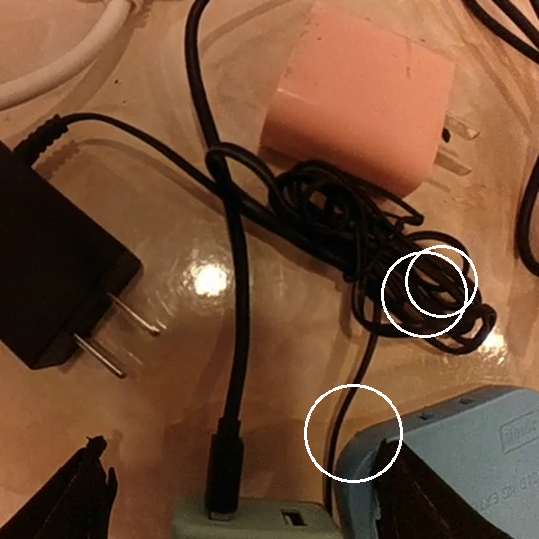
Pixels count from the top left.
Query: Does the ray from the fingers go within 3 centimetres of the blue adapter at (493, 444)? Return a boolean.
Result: false
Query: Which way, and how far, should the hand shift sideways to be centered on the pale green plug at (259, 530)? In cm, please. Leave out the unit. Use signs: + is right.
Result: 0.4
